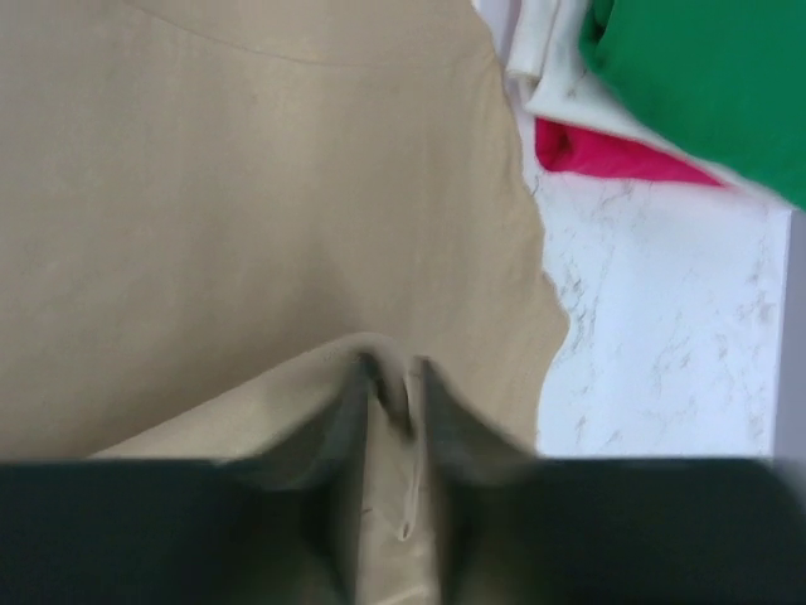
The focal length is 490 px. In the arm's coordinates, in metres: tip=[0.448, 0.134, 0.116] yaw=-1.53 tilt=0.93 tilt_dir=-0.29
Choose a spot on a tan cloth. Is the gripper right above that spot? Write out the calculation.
Tan cloth: pixel (252, 189)
Where the gripper would land: (318, 346)
Gap right in the picture ≈ -0.030 m
Gap up in the picture ≈ 0.072 m
Picture right, in the arm's axes = (cos(yaw), sin(yaw)) = (cos(-1.53), sin(-1.53)) = (0.041, -0.999)
Picture up, in the arm's axes = (-sin(yaw), cos(yaw)) = (0.999, 0.041)
Move = gap right × picture right + gap up × picture up = -0.030 × (0.041, -0.999) + 0.072 × (0.999, 0.041) = (0.071, 0.033) m
Goal = tip + move = (0.448, 0.134) + (0.071, 0.033) = (0.519, 0.167) m
Length of the move = √(0.071² + 0.033²) = 0.078 m
Lined up (within 0.02 m)? 0.078 ≥ 0.02, so no
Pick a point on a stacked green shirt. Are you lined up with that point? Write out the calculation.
Stacked green shirt: pixel (705, 76)
Where the gripper would land: (318, 346)
Gap right in the picture ≈ 0.151 m
Gap up in the picture ≈ 0.118 m
Picture right, in the arm's axes = (cos(yaw), sin(yaw)) = (cos(-1.53), sin(-1.53)) = (0.041, -0.999)
Picture up, in the arm's axes = (-sin(yaw), cos(yaw)) = (0.999, 0.041)
Move = gap right × picture right + gap up × picture up = 0.151 × (0.041, -0.999) + 0.118 × (0.999, 0.041) = (0.124, -0.146) m
Goal = tip + move = (0.448, 0.134) + (0.124, -0.146) = (0.572, -0.012) m
Length of the move = √(0.124² + (-0.146)²) = 0.192 m
Lined up (within 0.02 m)? 0.192 ≥ 0.02, so no
